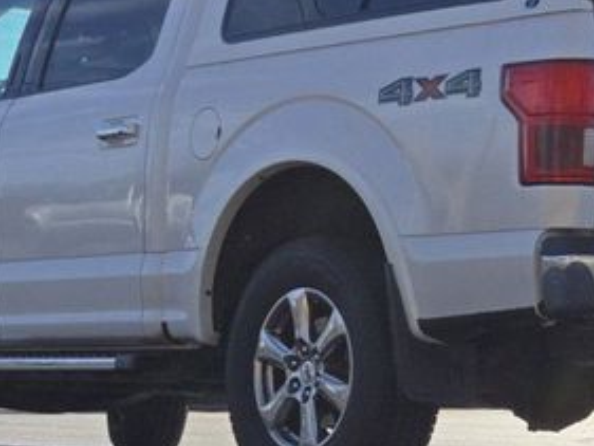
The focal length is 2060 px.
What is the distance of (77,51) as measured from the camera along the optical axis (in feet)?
27.2

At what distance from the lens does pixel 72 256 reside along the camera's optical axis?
7949mm

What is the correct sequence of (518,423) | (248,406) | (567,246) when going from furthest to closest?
(518,423) → (248,406) → (567,246)

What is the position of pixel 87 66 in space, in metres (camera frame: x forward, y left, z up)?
(8.15, 0.82, 0.61)

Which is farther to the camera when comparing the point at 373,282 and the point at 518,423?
the point at 518,423

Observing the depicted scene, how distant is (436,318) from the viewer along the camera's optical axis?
6342mm

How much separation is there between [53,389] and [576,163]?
3.57 m

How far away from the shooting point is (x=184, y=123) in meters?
7.44

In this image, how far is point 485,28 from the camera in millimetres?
6298

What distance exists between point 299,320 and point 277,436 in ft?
1.36

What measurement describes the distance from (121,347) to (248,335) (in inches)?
34.5

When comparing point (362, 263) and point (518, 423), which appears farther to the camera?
point (518, 423)

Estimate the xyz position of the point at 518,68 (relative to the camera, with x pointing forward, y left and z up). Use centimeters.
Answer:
(611, -66, 46)

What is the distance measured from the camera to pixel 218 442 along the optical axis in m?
12.6

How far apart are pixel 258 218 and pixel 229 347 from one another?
48 cm

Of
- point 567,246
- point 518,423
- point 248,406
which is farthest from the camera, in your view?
point 518,423

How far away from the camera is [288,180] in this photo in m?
7.15

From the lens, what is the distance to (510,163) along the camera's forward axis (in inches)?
239

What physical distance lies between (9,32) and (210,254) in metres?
1.91

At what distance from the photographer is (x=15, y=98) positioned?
844 cm

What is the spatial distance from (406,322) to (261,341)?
0.74 meters

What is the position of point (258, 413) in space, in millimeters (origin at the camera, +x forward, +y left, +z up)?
(7063, 130, -651)

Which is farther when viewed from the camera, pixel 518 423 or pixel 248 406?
pixel 518 423
